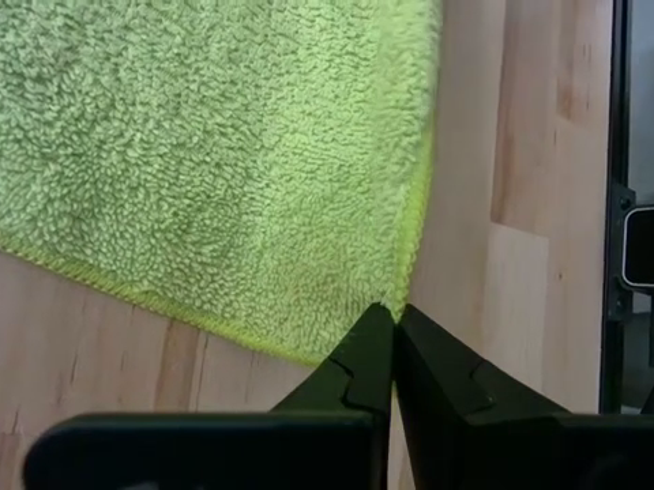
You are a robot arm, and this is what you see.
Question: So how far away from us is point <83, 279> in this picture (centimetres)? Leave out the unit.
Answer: 12.8

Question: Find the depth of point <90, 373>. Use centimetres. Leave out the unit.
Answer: 12.8

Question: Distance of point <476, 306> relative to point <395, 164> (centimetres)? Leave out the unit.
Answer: 7.9

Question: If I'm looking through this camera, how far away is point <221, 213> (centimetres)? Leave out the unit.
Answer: 14.3

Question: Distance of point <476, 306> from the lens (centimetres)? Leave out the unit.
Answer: 19.4

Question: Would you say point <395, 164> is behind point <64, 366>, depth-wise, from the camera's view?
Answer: Yes

